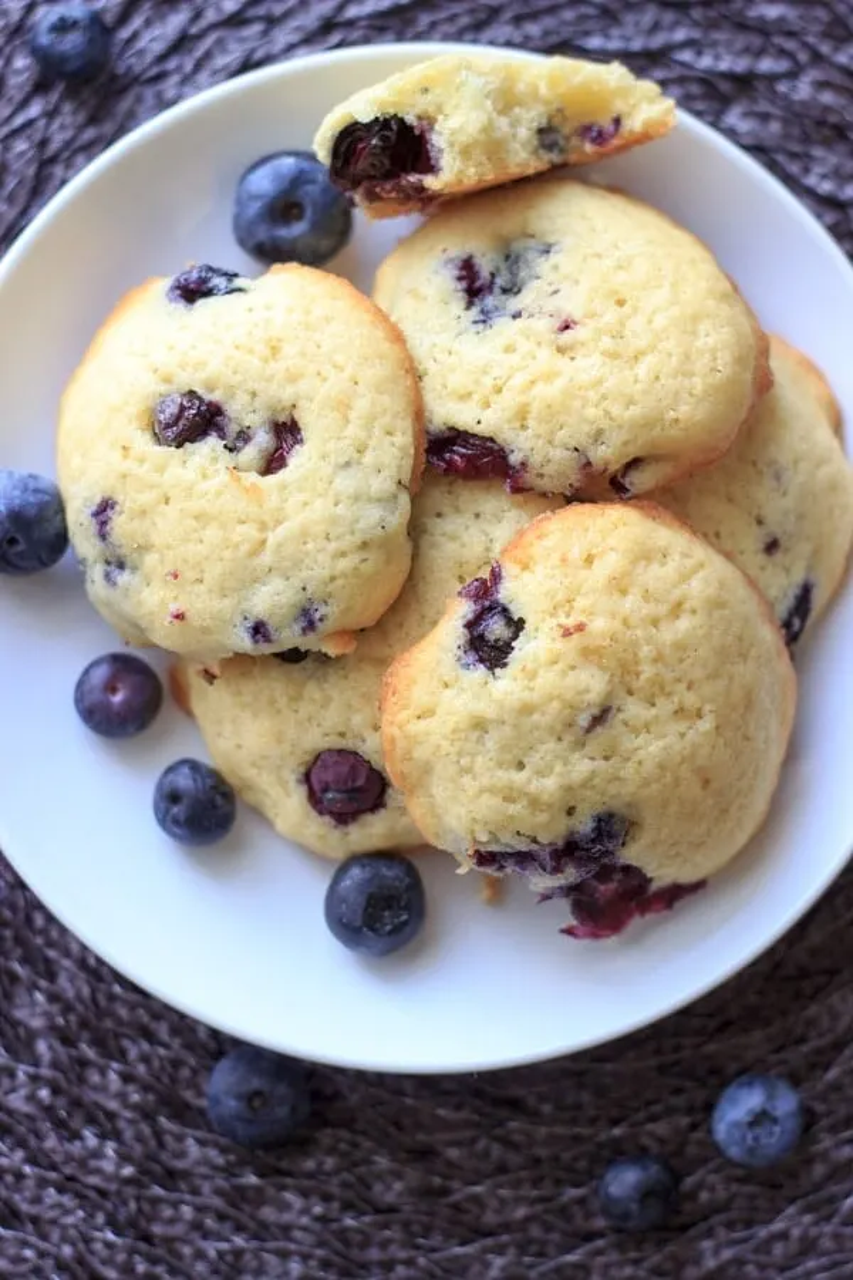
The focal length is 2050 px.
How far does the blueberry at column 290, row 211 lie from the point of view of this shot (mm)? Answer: The blueberry at column 290, row 211 sits about 316 mm away.
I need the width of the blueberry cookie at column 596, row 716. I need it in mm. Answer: 56 mm, roughly.
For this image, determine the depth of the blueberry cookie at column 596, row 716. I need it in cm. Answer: Somewhere near 28.7 cm.
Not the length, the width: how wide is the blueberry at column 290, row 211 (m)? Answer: roughly 0.017 m
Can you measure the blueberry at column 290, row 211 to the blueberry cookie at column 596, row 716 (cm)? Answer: That's roughly 9.3 cm.
